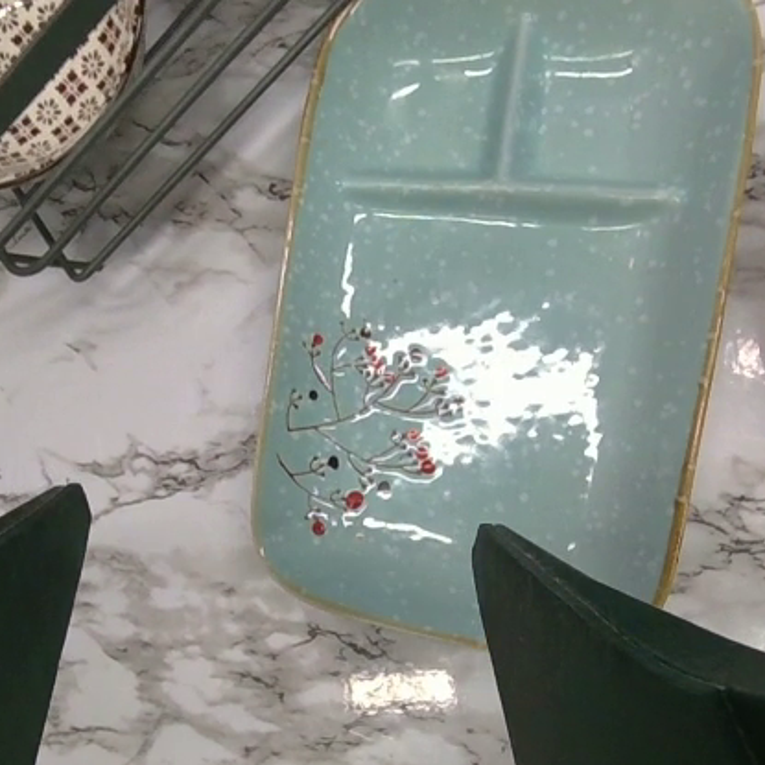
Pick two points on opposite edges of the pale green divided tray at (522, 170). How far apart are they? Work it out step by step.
Actual size ≈ 13.4 cm
Edges: (284, 276), (713, 336)
Size in the image = sqrt((713 - 284)^2 + (336 - 276)^2) = 433 px
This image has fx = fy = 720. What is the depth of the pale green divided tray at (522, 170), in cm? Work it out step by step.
Depth = focal length * actual size / size in the image = 720 * 13.4 / 433 = 22.3 cm
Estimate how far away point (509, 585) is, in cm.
12.3
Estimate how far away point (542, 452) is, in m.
0.239
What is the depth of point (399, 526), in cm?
25.1
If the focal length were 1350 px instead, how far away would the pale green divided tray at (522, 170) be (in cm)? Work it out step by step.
Depth = focal length * actual size / size in the image = 1350 * 13.4 / 433 = 41.8 cm
